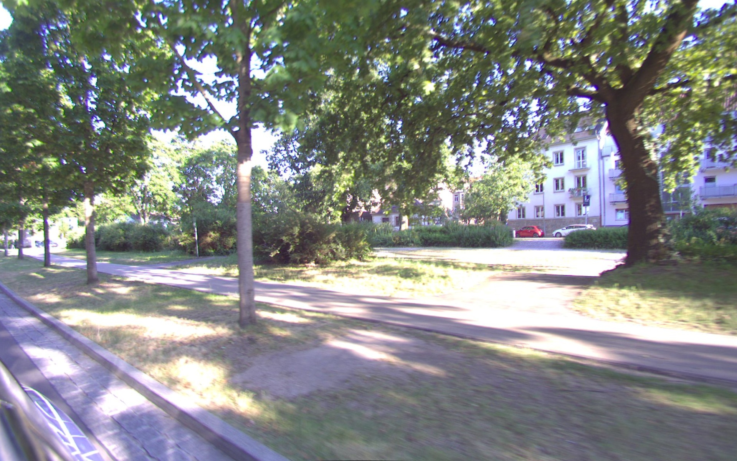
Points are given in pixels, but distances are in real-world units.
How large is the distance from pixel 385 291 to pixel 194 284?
18.4ft

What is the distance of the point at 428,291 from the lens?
790 centimetres

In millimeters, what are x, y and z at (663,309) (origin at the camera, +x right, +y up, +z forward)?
(4313, -1121, 5491)

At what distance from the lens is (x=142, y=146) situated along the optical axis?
31.3 ft

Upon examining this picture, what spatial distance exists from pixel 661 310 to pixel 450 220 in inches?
1048

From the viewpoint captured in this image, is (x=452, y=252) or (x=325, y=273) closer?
(x=325, y=273)

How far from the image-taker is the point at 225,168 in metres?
76.9

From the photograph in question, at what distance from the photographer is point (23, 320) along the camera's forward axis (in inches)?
293

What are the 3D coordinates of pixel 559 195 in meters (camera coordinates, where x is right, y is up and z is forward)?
(25.14, 4.21, 48.94)

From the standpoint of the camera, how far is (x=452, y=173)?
13769mm

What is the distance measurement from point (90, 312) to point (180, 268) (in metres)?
8.97

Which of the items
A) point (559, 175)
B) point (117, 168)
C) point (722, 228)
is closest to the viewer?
point (117, 168)

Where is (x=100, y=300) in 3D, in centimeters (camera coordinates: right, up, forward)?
(-578, -153, 846)

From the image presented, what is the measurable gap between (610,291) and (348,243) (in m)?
7.99

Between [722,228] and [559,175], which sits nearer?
[722,228]

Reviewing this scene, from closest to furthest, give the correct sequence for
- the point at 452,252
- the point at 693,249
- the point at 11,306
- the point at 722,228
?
the point at 693,249, the point at 11,306, the point at 722,228, the point at 452,252

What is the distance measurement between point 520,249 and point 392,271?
1934cm

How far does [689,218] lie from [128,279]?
49549 millimetres

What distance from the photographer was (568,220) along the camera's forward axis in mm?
48089

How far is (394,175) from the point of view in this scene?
10.8 metres

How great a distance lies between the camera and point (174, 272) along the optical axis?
14780 mm

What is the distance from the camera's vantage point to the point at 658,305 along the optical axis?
5687 mm
